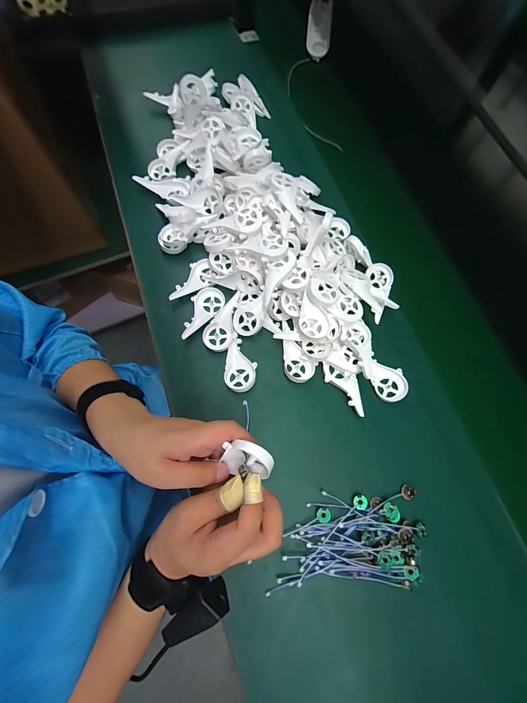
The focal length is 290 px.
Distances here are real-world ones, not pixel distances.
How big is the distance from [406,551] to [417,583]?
3.9 cm

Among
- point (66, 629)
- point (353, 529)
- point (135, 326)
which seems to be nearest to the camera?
point (66, 629)

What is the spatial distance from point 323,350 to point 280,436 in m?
0.139

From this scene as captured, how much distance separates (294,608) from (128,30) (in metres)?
1.126

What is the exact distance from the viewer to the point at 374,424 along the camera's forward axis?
0.406 m

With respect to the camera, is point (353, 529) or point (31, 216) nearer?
point (353, 529)

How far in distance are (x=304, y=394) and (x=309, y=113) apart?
2.421 ft

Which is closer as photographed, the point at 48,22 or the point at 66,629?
the point at 66,629

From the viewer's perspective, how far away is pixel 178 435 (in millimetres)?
265

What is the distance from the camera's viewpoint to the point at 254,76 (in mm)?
632

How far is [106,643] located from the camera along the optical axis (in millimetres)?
303

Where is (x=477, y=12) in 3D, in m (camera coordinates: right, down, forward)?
(0.824, -1.303, 1.112)

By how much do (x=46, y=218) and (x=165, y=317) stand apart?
0.460m

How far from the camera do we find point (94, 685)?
0.928 ft

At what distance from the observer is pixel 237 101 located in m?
0.580

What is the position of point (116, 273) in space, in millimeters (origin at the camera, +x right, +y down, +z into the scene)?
(-477, -254, 935)

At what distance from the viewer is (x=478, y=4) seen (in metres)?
1.081

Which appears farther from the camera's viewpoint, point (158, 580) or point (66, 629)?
point (158, 580)

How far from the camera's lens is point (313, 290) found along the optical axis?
1.347ft

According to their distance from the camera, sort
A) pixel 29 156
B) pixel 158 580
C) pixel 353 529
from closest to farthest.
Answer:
pixel 158 580
pixel 353 529
pixel 29 156

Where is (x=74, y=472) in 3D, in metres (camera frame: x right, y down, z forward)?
(-0.183, 0.116, 0.278)

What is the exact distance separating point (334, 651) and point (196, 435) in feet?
1.017

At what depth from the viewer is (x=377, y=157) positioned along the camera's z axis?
75.6 centimetres
